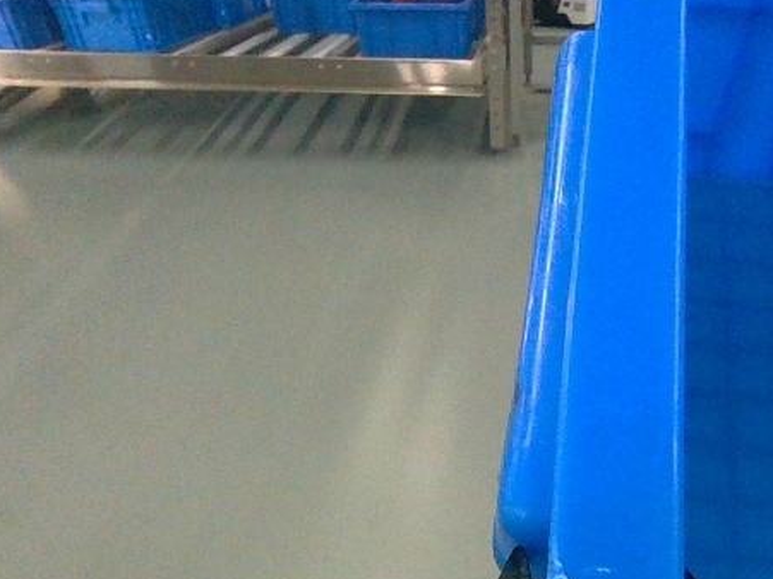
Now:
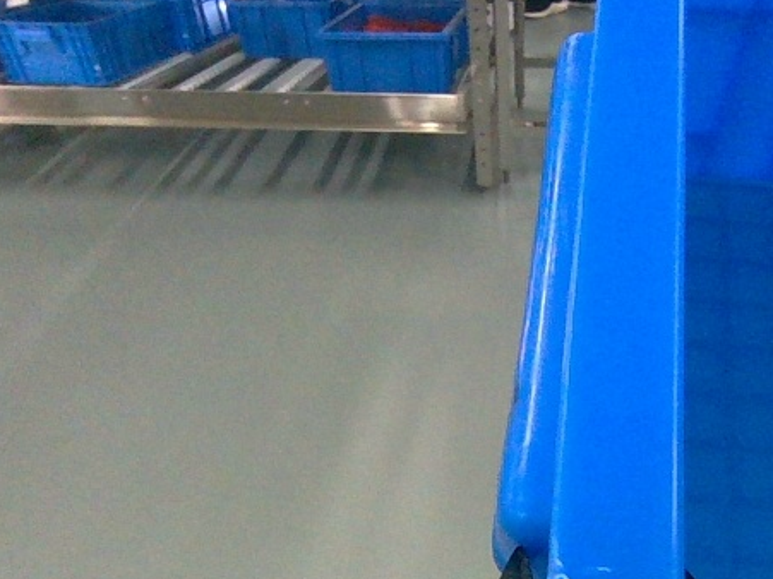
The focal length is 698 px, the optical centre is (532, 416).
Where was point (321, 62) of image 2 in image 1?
[349, 35]
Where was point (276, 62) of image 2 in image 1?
[307, 36]
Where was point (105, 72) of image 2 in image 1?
[156, 41]
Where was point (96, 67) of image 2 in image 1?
[148, 36]
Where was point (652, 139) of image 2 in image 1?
moved
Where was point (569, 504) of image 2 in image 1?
moved
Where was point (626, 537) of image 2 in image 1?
moved
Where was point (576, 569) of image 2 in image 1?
moved
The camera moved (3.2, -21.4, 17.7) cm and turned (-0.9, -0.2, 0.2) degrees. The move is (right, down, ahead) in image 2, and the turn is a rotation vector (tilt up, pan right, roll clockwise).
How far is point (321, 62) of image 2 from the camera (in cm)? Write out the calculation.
In image 1: (349, 35)
Lens distortion: small
Without the rotation = (349, 35) rotated by (0.9, 0.2, -0.2) degrees = (349, 22)
Disparity in y = 22 - 62 = -40 px
Pixels from centre = 22 - 416 = -394 px
Depth = (focal length · move down - pixels from centre · move ahead) / disparity = (698 · (-21.4) - (-394) · 17.7) / (-40) = (-14937.2 - (-6973.8)) / (-40) = -7963.4 / (-40) = 199.1 cm
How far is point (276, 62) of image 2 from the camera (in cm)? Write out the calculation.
In image 1: (307, 36)
Lens distortion: small
Without the rotation = (307, 36) rotated by (0.9, 0.2, -0.2) degrees = (306, 23)
Disparity in y = 23 - 62 = -39 px
Pixels from centre = 23 - 416 = -393 px
Depth = (focal length · move down - pixels from centre · move ahead) / disparity = (698 · (-21.4) - (-393) · 17.7) / (-39) = (-14937.2 - (-6956.1)) / (-39) = -7981.1 / (-39) = 204.6 cm
